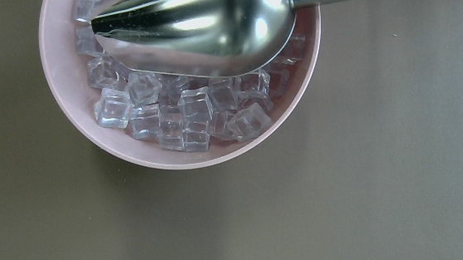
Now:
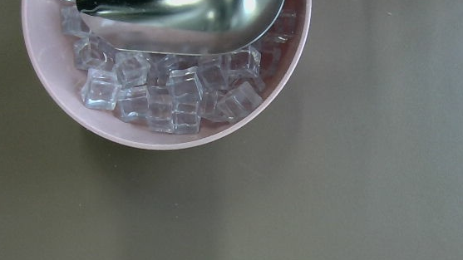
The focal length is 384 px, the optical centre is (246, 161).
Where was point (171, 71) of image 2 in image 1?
[182, 91]
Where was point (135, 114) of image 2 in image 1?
[147, 131]
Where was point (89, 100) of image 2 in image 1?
[102, 119]
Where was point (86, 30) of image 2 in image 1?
[100, 50]
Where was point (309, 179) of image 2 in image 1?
[315, 196]
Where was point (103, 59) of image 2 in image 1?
[115, 78]
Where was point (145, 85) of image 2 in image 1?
[157, 103]
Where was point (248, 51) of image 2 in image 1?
[258, 73]
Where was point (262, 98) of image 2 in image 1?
[271, 119]
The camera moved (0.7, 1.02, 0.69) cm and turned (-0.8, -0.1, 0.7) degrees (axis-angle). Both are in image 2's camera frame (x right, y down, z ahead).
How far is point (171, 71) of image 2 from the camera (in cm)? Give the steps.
Match in image 1: (182, 91)
Lens distortion: small
With the camera's turn undone = (182, 91) rotated by (0.8, 0.1, -0.7) degrees = (182, 86)
Disparity in y = 86 - 71 = 15 px
Pixels from centre = 86 - 161 = -75 px
Depth = (focal length × move down - pixels from centre × move ahead) / disparity = (384 × 1.02 - (-75) × 0.69) / 15 = (391.68 - (-51.75)) / 15 = 443.43 / 15 = 29.6 cm
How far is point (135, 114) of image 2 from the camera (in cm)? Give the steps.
Match in image 1: (147, 131)
Lens distortion: small
With the camera's turn undone = (147, 131) rotated by (0.8, 0.1, -0.7) degrees = (147, 127)
Disparity in y = 127 - 114 = 13 px
Pixels from centre = 127 - 161 = -34 px
Depth = (focal length × move down - pixels from centre × move ahead) / disparity = (384 × 1.02 - (-34) × 0.69) / 13 = (391.68 - (-23.46)) / 13 = 415.14 / 13 = 31.9 cm
